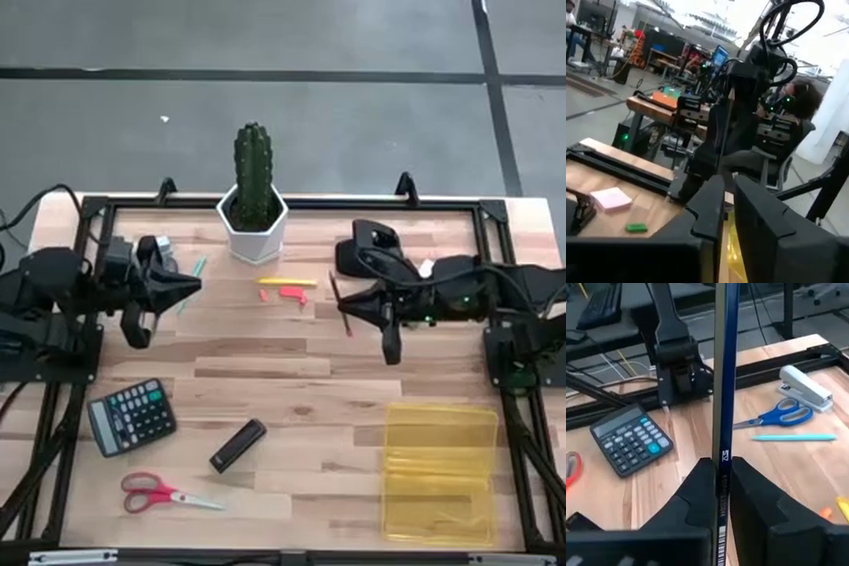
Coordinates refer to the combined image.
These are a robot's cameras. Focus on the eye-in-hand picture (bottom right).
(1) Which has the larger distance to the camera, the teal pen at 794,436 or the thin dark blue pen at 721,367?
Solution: Of the teal pen at 794,436 and the thin dark blue pen at 721,367, the more distant from the viewpoint is the teal pen.
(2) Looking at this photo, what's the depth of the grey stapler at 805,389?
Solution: From the viewpoint of this photo, the grey stapler at 805,389 is 23.0 in away.
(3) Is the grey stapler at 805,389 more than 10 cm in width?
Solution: no
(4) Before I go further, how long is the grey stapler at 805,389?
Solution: Based on the photo, the length of the grey stapler at 805,389 is estimated at 4.9 in.
